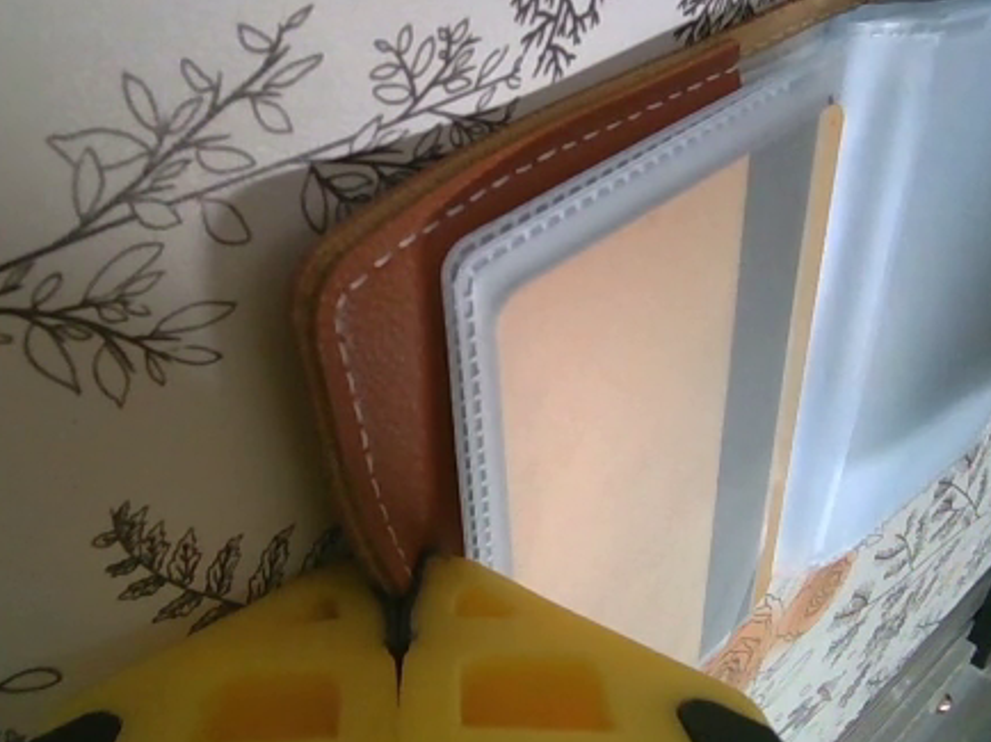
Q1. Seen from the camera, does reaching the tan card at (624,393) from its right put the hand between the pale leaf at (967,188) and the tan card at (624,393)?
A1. yes

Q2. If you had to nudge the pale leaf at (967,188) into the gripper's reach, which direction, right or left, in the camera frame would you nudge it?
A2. left

